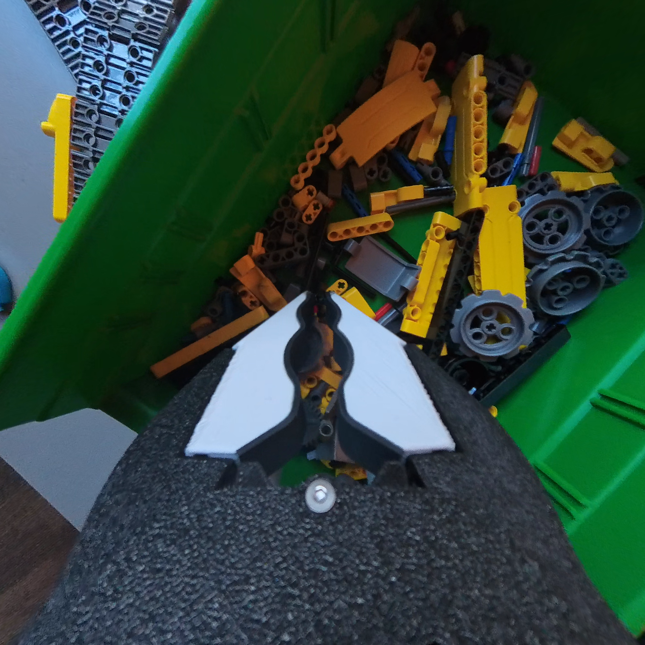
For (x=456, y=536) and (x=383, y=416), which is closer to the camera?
(x=456, y=536)

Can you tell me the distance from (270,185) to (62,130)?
0.13 metres

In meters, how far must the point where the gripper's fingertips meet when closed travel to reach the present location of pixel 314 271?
0.02

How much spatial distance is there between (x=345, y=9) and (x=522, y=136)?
0.390 feet

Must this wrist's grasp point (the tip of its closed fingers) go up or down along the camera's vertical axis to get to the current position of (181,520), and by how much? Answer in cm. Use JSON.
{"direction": "down", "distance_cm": 4.9}

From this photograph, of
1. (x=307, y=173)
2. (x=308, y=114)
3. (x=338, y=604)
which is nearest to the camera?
(x=338, y=604)

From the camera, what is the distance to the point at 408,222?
0.17 m

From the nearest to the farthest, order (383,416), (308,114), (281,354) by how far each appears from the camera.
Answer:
1. (383,416)
2. (281,354)
3. (308,114)

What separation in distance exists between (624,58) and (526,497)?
0.663ft

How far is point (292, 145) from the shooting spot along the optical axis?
134mm

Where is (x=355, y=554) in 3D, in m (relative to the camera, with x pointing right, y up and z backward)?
(0.005, -0.038, -0.044)

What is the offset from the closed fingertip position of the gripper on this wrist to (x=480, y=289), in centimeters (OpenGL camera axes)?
(9.2, 0.5, -0.5)

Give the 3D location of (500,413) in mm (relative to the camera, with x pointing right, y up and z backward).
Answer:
(109, -56, -166)

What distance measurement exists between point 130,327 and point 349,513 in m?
0.11

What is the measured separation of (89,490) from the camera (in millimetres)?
194

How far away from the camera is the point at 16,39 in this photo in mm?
155

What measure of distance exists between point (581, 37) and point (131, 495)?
24.9 cm

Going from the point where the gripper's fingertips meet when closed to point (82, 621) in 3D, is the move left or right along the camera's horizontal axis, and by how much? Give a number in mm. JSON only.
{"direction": "left", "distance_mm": 33}

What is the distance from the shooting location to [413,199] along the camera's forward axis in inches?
6.29

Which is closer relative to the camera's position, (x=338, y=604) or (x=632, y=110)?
(x=338, y=604)

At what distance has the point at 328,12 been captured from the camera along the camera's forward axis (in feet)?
0.32

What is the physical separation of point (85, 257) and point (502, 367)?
0.20 meters

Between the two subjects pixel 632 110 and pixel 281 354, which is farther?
pixel 632 110

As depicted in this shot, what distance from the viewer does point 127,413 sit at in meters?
0.13

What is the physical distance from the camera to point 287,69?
0.10 meters

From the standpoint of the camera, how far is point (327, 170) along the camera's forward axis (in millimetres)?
163

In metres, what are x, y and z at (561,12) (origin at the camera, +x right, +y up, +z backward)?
(0.113, 0.146, -0.127)
